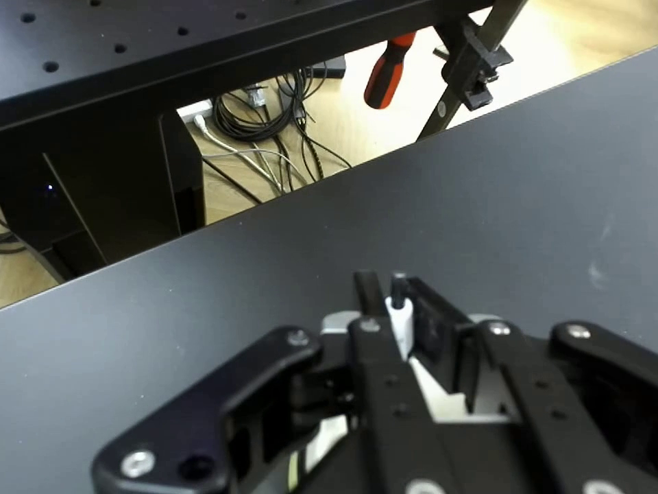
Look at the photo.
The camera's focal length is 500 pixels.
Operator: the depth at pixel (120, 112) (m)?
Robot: 0.241 m.
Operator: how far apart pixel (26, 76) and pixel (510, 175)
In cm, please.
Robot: 26.9 cm.
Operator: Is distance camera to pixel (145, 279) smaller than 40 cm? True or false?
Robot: True.
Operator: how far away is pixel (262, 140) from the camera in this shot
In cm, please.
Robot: 120.1 cm.
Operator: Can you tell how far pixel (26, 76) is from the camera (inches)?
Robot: 8.2 in.
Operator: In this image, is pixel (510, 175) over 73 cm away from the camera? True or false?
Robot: False.
